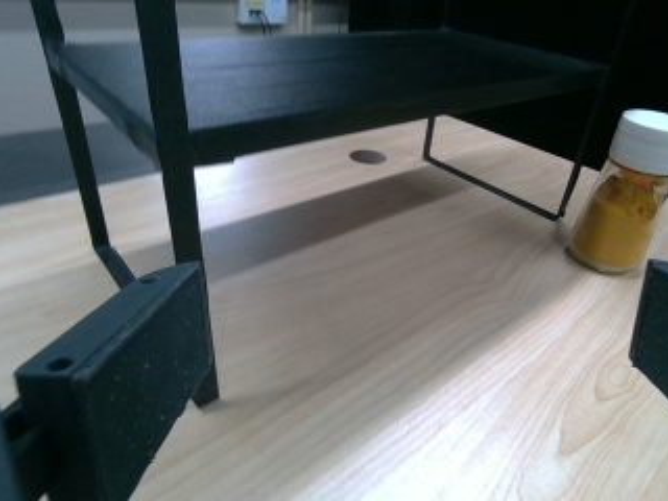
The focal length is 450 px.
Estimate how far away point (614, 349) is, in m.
0.35
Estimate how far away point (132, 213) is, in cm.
45.3
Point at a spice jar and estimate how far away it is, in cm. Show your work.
Location: (654, 140)
Opposite edges: (597, 268), (665, 113)
Span in pixels = √((665 - 597)² + (268 - 113)²) = 169 px
True span ≈ 16.3 cm
Distance from the camera = focal length · true span / span in pixels = 450 · 16.3 / 169 = 43.4 cm
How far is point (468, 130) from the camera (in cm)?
83.2
